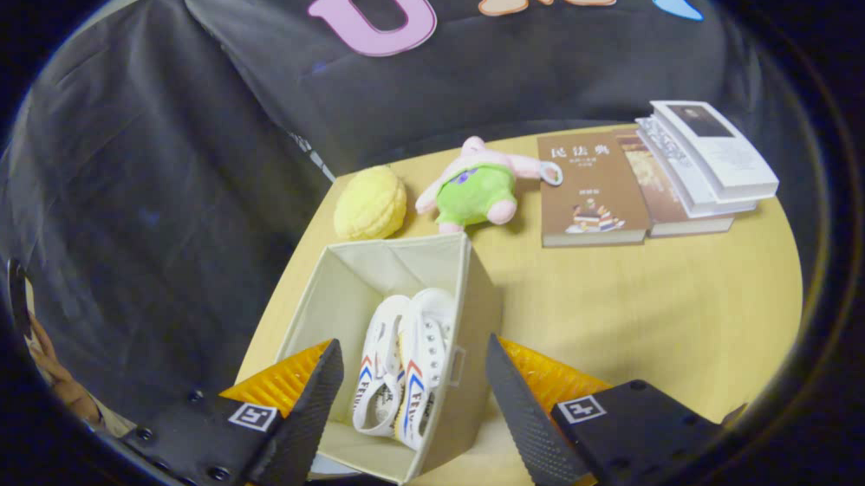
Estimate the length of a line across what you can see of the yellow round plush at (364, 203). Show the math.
True span: about 14.8 cm
Edge pixels: (335, 206), (408, 200)
Span in pixels = sqrt((408 - 335)^2 + (206 - 200)^2) = 73 px
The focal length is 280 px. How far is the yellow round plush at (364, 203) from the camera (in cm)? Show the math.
Distance = focal length * true span / span in pixels = 280 * 14.8 / 73 = 56.8 cm
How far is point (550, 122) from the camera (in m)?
0.679
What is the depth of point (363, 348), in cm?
38.3
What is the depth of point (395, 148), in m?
0.874
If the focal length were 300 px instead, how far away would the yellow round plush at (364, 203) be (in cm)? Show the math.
Distance = focal length * true span / span in pixels = 300 * 14.8 / 73 = 60.8 cm
